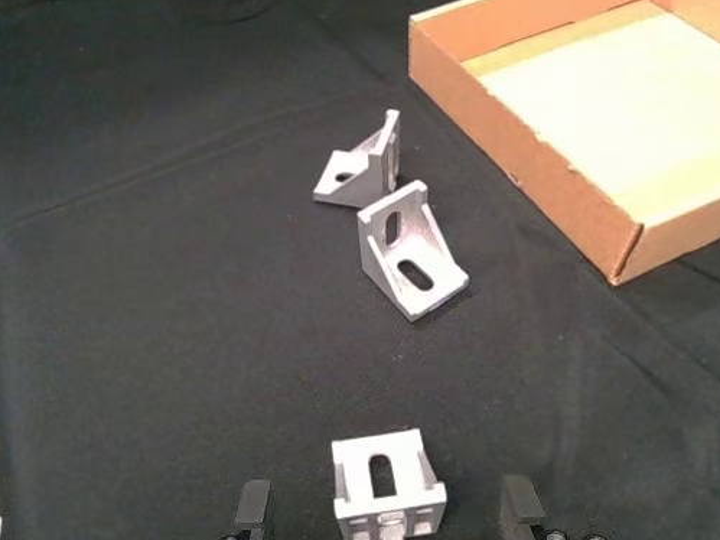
Prompt: Estimate how far from the lens pixel (655, 374) is.
Response: 9.6 inches

Prompt: How far away does pixel (556, 72) sit from the point where this was shot?
Response: 14.9 inches

Prompt: Find out if pixel (78, 98) is farther than 8.1 inches from the camera
Reply YES or NO.
Response: YES

Prompt: I'm trying to tell which is farther from the camera, pixel (38, 28) or pixel (403, 481).
Response: pixel (38, 28)

Prompt: From the camera, how far is pixel (634, 529)?
Response: 8.1 inches

Prompt: Estimate the distance between the camera and pixel (361, 363).
Response: 9.9 inches

